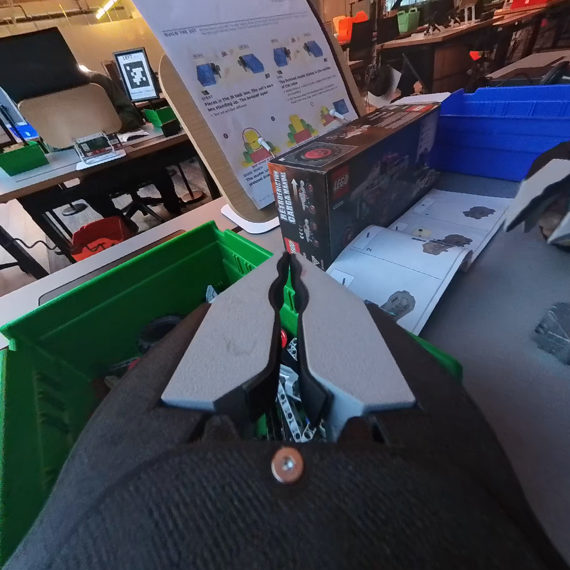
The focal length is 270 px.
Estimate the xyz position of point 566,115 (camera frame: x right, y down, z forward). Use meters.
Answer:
(0.529, -0.318, 0.484)

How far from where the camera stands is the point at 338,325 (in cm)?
8.7

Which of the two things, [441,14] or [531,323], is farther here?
[441,14]

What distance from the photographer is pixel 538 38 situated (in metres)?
4.034

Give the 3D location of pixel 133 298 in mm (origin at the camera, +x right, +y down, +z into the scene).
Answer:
(-162, 14, 289)

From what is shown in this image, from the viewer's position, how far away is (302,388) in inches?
3.03

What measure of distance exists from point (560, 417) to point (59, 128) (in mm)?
1837

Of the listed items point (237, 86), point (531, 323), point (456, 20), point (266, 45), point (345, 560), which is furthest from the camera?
point (456, 20)

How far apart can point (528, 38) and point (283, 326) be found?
599.7 centimetres

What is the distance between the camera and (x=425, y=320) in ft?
0.846

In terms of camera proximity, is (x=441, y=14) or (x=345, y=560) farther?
(x=441, y=14)

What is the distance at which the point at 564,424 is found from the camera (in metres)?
0.196

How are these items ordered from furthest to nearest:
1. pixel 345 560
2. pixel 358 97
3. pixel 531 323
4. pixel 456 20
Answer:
1. pixel 456 20
2. pixel 358 97
3. pixel 531 323
4. pixel 345 560

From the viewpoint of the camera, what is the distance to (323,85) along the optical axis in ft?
1.435

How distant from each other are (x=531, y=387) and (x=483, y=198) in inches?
12.89

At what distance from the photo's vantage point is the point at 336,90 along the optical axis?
45.2cm

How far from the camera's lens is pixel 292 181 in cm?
30.5

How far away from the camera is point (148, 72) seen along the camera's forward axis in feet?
6.385

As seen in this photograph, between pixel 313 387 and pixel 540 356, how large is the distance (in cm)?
27.6

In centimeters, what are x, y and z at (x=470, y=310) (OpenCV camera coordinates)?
(19.7, 2.7, 28.0)

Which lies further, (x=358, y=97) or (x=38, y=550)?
(x=358, y=97)

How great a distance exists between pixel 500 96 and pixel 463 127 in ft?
0.664

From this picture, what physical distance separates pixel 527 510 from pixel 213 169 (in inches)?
14.78
